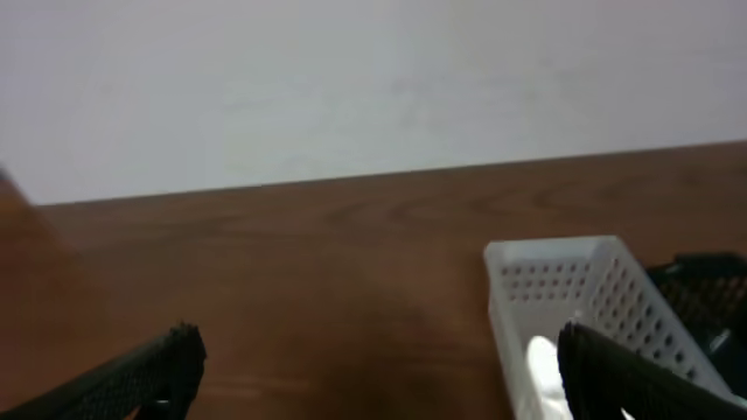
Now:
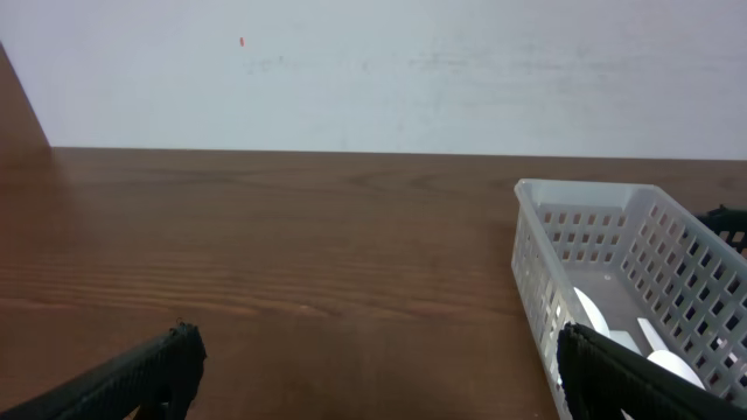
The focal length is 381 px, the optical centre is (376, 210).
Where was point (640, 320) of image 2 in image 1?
hidden
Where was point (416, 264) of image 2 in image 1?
[400, 317]
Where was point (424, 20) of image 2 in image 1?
[387, 50]
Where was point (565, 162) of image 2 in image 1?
[542, 169]
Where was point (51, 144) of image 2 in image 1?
[34, 202]
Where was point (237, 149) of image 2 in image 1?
[218, 188]
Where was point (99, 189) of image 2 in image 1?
[91, 256]
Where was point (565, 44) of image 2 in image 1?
[533, 58]
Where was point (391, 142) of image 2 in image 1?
[369, 166]
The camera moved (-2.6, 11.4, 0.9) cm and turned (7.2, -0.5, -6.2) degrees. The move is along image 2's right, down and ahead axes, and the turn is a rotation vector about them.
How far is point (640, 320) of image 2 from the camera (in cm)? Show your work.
Same point in image 1: hidden, so can't triangulate
Estimated depth ≈ 32.0 cm
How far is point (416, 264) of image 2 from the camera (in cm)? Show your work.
Same point in image 1: (400, 317)
Lens distortion: small
With the camera's turn undone = (400, 317) rotated by (-7.2, 0.5, 6.2) degrees = (390, 373)
Shift in y = 373 - 264 = 109 px
Pixels from centre = 373 - 210 = 163 px
Depth = (focal length · move down - pixels from centre · move ahead) / shift = (381 · 11.4 - 163 · 0.9) / 109 = (4343.4 - 146.7) / 109 = 4196.7 / 109 = 38.5 cm
